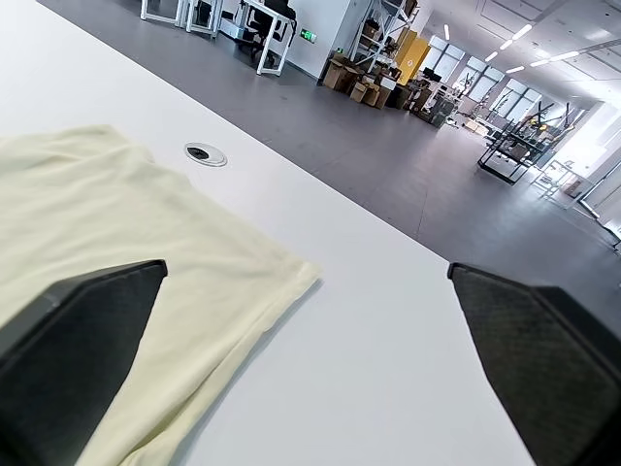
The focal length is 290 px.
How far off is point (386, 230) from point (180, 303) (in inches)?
13.19

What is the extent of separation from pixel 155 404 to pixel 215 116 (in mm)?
489

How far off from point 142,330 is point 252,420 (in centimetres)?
13.6

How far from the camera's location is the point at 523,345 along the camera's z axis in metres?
0.066

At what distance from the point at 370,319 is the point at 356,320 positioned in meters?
0.018

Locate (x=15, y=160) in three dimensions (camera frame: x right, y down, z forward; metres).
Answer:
(-0.274, -0.083, 0.270)

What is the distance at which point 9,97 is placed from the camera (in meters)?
0.334

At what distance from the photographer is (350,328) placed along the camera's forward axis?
28.4cm

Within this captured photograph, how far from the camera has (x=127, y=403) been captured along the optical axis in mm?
167

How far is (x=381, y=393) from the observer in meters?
0.244

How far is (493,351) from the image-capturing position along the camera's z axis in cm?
7.7

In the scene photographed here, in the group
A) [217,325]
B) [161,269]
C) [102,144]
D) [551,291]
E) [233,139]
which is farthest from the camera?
[233,139]

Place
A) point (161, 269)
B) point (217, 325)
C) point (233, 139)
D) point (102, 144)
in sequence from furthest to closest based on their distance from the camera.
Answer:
point (233, 139) > point (102, 144) > point (217, 325) > point (161, 269)

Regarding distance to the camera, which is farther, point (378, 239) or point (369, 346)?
point (378, 239)

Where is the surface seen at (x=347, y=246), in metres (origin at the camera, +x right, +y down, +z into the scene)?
(0.052, -0.004, 0.390)

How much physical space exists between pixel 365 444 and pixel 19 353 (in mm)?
218

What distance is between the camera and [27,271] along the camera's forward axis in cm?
19.9

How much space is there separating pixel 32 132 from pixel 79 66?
23.6cm

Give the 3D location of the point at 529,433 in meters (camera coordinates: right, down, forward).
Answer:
(0.047, 0.040, 0.063)

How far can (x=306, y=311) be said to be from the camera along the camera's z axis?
27.8 centimetres

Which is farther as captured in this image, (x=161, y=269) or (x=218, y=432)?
(x=218, y=432)

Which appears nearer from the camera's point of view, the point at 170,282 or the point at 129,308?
the point at 129,308

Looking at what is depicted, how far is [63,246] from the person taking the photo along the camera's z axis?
0.226m
